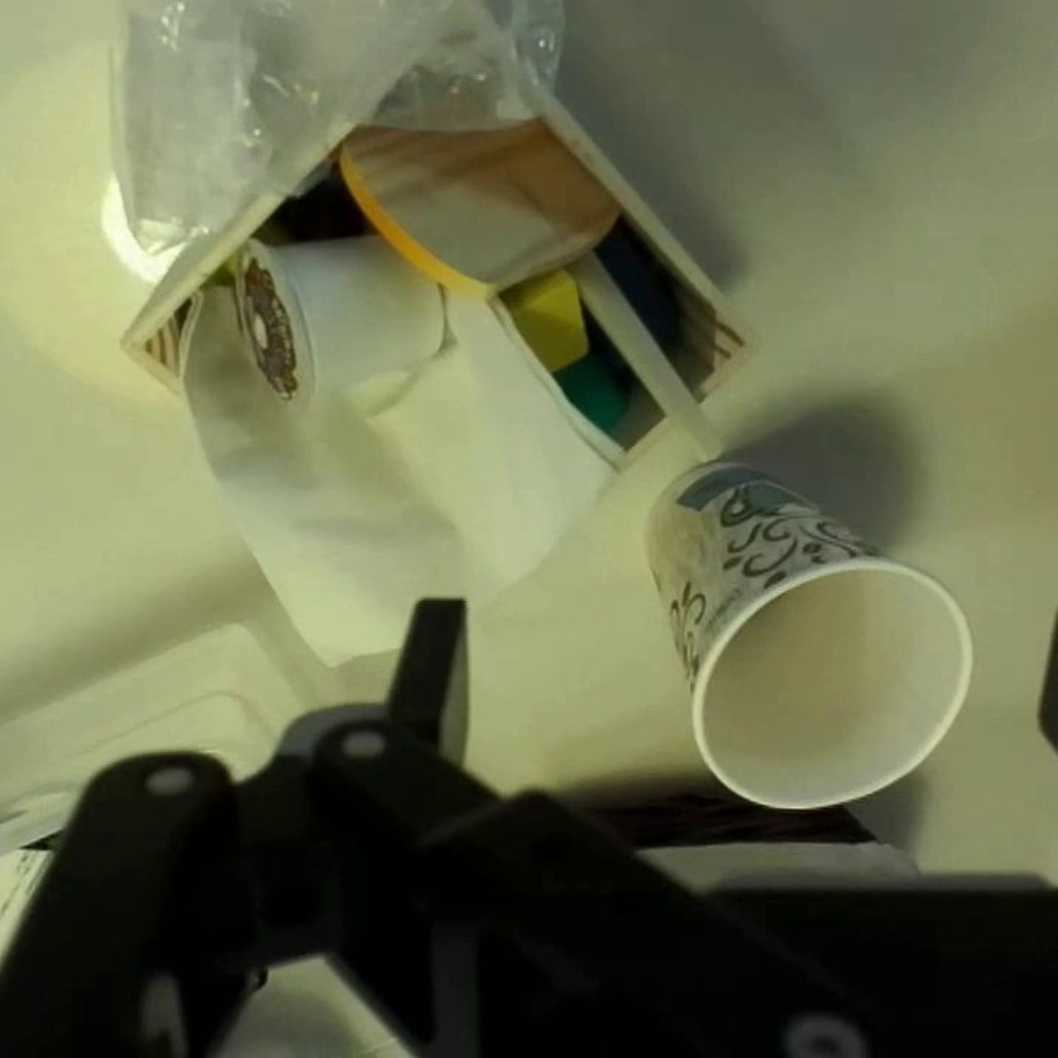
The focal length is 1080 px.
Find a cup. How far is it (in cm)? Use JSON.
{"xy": [819, 634], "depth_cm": 39.8}
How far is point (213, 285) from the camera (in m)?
0.295
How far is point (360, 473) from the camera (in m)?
0.315
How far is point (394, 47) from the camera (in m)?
0.263
